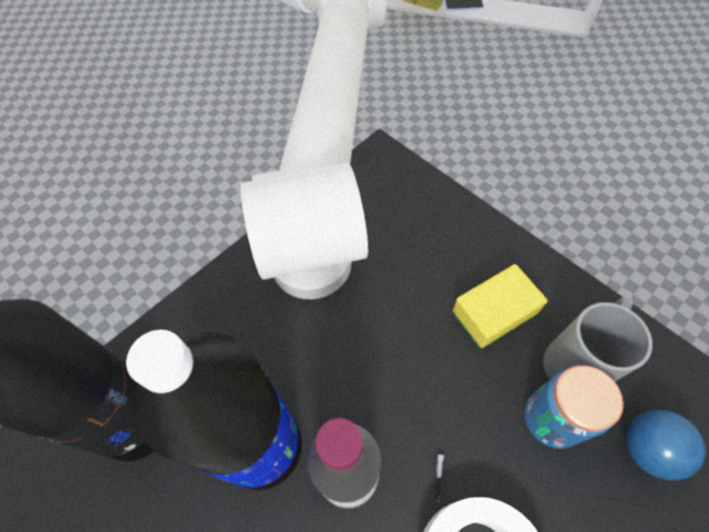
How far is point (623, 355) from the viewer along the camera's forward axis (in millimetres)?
524

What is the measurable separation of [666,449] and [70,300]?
1.533m

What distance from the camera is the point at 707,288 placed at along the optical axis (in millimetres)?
1446

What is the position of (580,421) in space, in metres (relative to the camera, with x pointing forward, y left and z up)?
(0.440, -0.204, -0.140)

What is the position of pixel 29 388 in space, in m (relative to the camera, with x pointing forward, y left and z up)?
(0.326, 0.222, -0.084)

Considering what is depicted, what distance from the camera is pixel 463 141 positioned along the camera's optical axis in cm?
173.8

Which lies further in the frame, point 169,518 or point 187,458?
point 169,518

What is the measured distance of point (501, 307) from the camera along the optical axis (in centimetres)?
56.2

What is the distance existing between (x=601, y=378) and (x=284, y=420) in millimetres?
297

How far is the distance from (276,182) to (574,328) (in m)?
0.331

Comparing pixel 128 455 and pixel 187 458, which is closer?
pixel 187 458

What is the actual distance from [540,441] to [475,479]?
0.270 feet

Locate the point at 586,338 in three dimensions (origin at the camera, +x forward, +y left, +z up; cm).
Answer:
(57.0, -27.0, -8.4)

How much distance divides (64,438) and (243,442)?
18.9cm

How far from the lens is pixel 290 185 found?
0.364 meters

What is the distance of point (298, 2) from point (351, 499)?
66.3cm

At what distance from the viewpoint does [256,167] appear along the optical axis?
170.0 cm

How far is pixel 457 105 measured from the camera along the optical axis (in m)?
1.827

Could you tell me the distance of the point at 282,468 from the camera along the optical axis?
18.26 inches

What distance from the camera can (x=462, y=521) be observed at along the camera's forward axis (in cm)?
45.2
